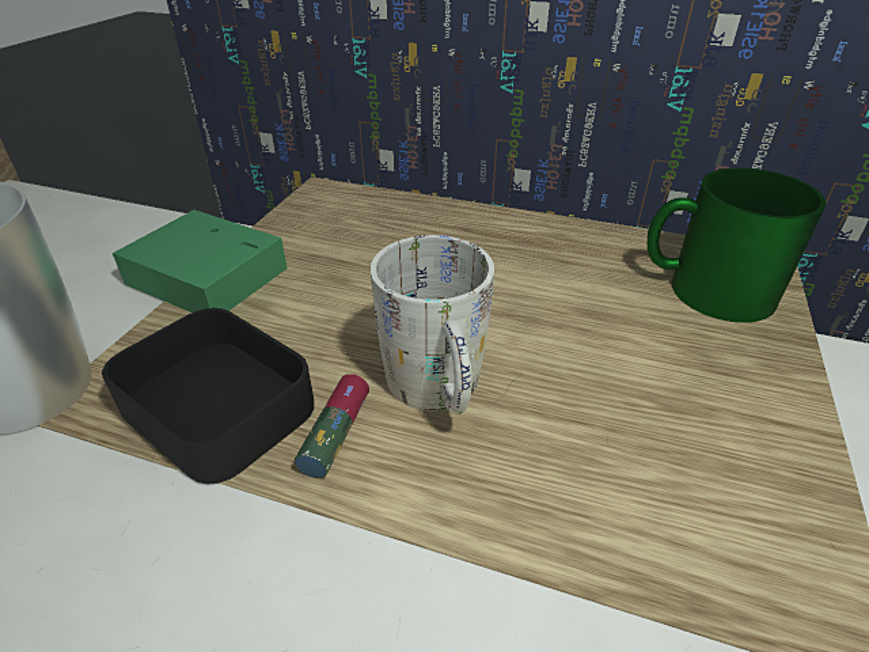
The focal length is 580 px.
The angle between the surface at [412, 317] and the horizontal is 89 deg.
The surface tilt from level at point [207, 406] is 0 deg.
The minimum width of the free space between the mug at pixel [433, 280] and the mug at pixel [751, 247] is 17.4 centimeters.
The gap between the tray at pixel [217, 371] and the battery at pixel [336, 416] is 1.2 centimeters.
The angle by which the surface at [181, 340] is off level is 90 deg.
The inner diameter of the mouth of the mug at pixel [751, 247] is 7.9 centimeters.
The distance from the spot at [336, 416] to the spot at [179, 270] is 20.2 centimeters.
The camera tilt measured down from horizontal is 39 deg.
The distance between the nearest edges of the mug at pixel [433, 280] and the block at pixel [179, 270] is 14.7 centimeters.
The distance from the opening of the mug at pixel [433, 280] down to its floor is 8.7 centimeters.
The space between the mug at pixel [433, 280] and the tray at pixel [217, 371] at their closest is 4.8 centimeters.
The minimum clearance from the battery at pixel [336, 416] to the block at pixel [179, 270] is 13.7 centimeters.
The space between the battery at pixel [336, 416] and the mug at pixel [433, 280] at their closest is 1.4 centimeters.
